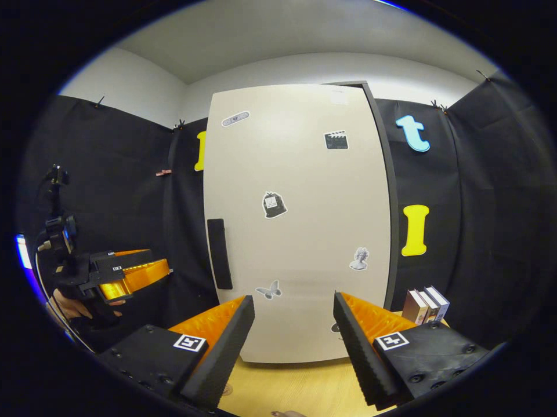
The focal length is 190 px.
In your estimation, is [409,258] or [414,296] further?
[409,258]

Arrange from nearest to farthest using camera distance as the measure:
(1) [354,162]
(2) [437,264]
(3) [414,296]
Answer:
(1) [354,162]
(3) [414,296]
(2) [437,264]

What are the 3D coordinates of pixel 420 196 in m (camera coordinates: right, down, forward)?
(0.655, -0.068, 0.676)

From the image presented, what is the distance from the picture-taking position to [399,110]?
0.704m

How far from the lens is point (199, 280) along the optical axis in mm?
912

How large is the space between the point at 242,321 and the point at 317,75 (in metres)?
1.467

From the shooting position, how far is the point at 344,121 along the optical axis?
0.302 m

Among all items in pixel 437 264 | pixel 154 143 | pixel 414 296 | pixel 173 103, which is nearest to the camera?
pixel 414 296

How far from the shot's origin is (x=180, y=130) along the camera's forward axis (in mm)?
1061

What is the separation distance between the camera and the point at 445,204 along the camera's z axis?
0.625 meters

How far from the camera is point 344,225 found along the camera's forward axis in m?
0.300

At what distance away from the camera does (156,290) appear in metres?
0.786

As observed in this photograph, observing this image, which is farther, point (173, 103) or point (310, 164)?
point (173, 103)

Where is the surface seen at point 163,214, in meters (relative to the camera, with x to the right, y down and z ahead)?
(-0.670, 0.032, 0.938)

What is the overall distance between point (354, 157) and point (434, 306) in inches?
19.16

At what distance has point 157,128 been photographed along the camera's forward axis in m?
0.957

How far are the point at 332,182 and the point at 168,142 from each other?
1220mm

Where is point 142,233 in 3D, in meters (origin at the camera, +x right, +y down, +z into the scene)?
(-0.725, 0.140, 0.786)

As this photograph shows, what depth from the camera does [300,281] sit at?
12.16 inches

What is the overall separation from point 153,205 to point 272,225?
0.903 m

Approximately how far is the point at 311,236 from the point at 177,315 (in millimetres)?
1091

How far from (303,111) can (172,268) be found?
1.076m

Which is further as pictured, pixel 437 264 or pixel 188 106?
pixel 188 106
